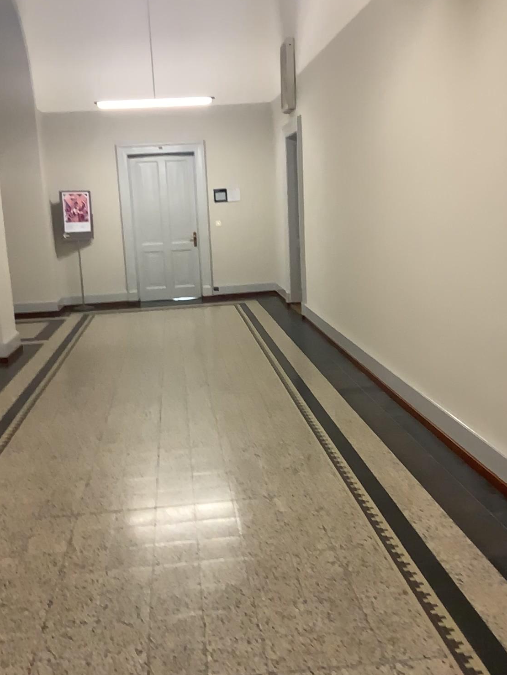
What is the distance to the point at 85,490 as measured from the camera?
3.99 metres

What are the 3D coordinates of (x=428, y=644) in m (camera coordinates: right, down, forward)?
(0.60, 1.05, 2.55)

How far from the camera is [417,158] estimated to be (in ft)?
15.6

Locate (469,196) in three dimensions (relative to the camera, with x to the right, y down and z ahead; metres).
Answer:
(1.17, -0.76, 3.96)

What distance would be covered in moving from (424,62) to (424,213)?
0.93m

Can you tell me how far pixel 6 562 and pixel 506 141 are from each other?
3.02 meters

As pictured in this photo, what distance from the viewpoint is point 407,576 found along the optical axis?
3013 millimetres

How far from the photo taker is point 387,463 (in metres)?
4.21

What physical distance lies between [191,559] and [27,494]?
4.07 ft

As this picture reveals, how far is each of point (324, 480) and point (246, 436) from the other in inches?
35.2

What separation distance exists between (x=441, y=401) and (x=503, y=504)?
1.13 m

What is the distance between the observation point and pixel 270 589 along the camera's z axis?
2.94 meters

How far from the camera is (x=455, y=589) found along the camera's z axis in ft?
9.45

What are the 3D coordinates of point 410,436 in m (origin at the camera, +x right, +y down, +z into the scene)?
(1.00, 0.63, 4.70)

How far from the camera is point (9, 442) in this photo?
4.75 meters

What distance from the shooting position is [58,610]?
2849mm

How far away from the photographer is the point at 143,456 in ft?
14.7
